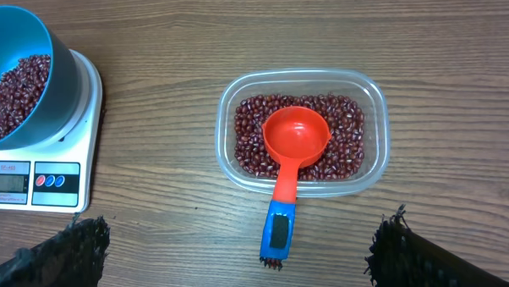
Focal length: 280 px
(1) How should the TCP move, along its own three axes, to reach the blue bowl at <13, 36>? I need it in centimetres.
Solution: Left: 29.5 cm / up: 3.9 cm / forward: 29.2 cm
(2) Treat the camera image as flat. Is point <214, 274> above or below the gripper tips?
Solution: Below
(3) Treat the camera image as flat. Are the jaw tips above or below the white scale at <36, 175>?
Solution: Below
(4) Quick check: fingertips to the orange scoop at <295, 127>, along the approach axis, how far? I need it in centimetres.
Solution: Approximately 20.1 cm
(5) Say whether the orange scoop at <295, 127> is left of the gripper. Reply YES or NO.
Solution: NO
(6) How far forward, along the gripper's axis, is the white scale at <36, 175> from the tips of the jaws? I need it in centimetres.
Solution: Approximately 22.5 cm
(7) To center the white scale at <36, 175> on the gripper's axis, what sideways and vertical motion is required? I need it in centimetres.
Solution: Left: 27.1 cm / down: 12.6 cm
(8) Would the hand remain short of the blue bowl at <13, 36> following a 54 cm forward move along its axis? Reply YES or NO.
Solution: NO
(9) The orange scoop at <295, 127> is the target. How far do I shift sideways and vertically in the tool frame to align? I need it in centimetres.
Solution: Right: 5.5 cm / down: 4.6 cm
